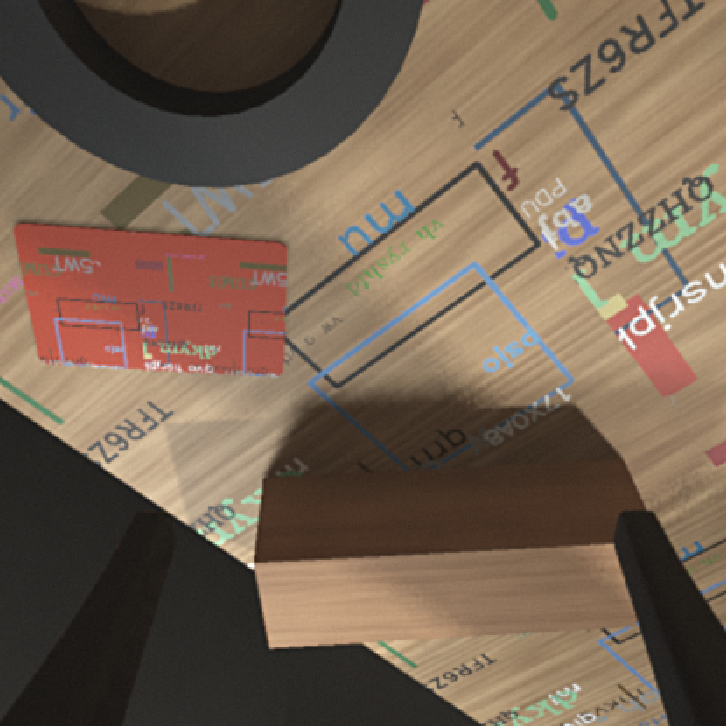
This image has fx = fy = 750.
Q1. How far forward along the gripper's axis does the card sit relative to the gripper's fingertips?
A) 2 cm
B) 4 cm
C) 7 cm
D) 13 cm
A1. D)

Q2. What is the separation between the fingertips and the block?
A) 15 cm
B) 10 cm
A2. A)

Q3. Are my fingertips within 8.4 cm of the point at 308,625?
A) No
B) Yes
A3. A)

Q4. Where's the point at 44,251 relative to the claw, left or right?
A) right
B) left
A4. B)

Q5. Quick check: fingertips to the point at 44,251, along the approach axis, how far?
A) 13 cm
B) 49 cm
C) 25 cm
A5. A)

